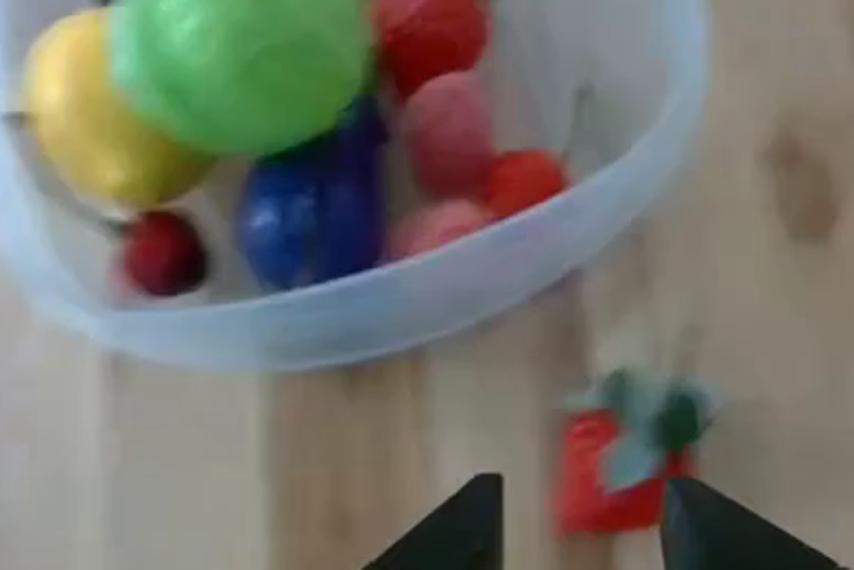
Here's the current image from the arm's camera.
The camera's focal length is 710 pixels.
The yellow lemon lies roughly 0.127 m from the fingertips.
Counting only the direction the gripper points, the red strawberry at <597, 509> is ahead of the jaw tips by 0.052 m.
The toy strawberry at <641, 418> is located 0.063 m from the end effector's fingertips.
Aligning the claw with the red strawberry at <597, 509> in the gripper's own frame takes 0.005 m to the right and 0.029 m down.
